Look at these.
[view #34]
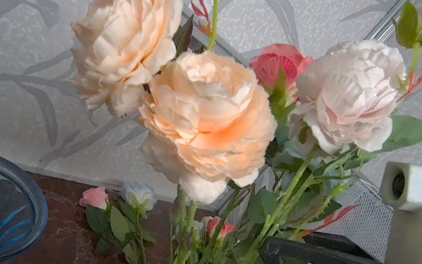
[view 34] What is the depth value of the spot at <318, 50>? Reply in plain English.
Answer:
The distance from the camera to the spot at <318, 50> is 81.4 cm.
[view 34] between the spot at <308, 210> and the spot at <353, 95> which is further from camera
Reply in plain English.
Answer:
Comparing the spot at <353, 95> and the spot at <308, 210>, the more distant object is the spot at <308, 210>.
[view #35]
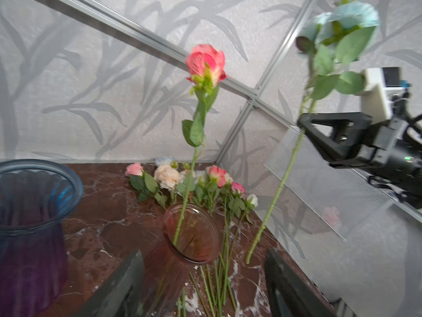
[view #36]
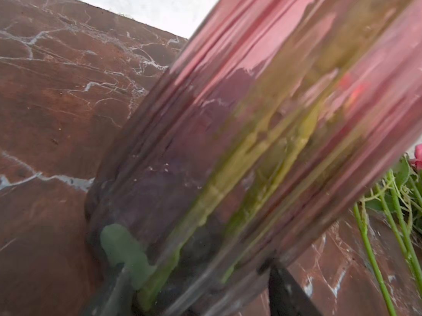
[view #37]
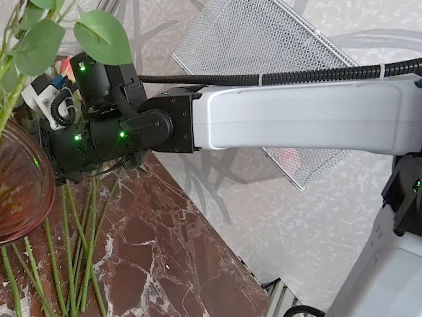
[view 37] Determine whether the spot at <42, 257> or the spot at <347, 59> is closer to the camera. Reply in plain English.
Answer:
The spot at <42, 257> and the spot at <347, 59> differ in depth, and the closer of them is the spot at <42, 257>.
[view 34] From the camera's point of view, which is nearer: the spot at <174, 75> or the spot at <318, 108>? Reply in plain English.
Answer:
Measured from the camera, the closer of the spot at <174, 75> and the spot at <318, 108> is the spot at <174, 75>.
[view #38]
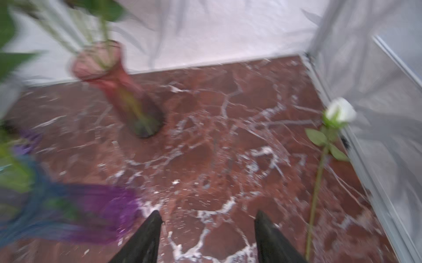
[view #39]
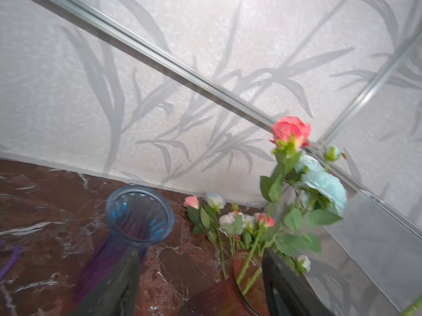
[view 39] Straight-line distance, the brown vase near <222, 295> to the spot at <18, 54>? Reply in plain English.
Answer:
The direct distance between the brown vase near <222, 295> and the spot at <18, 54> works out to 61.2 cm.
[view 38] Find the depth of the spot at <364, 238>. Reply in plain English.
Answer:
The spot at <364, 238> has a depth from the camera of 27.1 cm.
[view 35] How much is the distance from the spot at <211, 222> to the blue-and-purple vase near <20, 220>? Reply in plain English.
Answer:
The vector from the spot at <211, 222> to the blue-and-purple vase near <20, 220> has a length of 26.7 cm.
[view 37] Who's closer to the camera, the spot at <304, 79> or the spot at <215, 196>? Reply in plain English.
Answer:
Depth-wise, of the spot at <304, 79> and the spot at <215, 196>, the nearer is the spot at <304, 79>.
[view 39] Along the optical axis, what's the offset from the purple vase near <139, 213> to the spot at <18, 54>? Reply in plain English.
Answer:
The extra depth of the spot at <18, 54> over the purple vase near <139, 213> is 5.8 cm.
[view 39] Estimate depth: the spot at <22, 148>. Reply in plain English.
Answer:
In camera coordinates, the spot at <22, 148> has a depth of 45.3 cm.
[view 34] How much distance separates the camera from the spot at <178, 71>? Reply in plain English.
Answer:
The camera sees the spot at <178, 71> at a depth of 14.3 cm.
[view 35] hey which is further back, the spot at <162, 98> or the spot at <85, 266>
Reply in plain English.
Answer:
From the camera's viewpoint, the farther of the spot at <162, 98> and the spot at <85, 266> is the spot at <162, 98>.
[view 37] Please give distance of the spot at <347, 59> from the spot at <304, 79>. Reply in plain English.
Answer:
The spot at <304, 79> lies at a distance from the spot at <347, 59> of about 34.5 cm.
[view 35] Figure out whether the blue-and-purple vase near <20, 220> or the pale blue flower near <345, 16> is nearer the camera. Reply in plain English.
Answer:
Of the pale blue flower near <345, 16> and the blue-and-purple vase near <20, 220>, the one in front from the camera's view is the blue-and-purple vase.
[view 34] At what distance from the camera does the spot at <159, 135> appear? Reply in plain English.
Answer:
The spot at <159, 135> appears at a camera distance of 14.2 cm.
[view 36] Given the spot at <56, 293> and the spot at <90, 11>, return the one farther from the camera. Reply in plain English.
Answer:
Between the spot at <56, 293> and the spot at <90, 11>, the object deeper in the scene is the spot at <90, 11>.
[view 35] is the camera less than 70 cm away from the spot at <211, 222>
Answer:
Yes.
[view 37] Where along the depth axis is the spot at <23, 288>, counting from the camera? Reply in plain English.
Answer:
Looking through the camera, the spot at <23, 288> is about 33.0 cm away.
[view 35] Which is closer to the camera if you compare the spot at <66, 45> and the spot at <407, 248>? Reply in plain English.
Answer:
Looking at the spot at <66, 45> and the spot at <407, 248>, what sits nearer the lens is the spot at <66, 45>.
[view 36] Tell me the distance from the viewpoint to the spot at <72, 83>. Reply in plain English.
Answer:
The z-distance from the camera to the spot at <72, 83> is 19.4 cm.
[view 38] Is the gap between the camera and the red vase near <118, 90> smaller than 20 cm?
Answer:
No.
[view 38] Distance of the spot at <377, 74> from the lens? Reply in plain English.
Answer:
The range from the camera to the spot at <377, 74> is 34.6 cm.
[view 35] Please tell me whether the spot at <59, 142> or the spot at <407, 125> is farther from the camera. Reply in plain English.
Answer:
Between the spot at <59, 142> and the spot at <407, 125>, the more distant from the lens is the spot at <59, 142>.
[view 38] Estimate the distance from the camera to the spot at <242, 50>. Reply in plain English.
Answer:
The spot at <242, 50> sits 54.7 cm from the camera.
